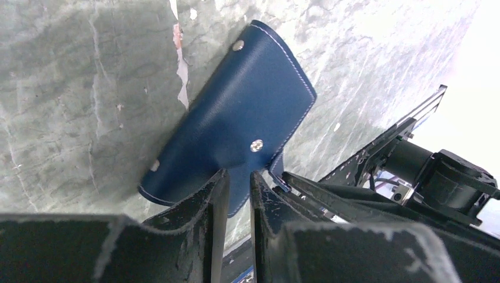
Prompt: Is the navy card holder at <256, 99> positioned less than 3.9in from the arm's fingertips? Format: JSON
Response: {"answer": true}

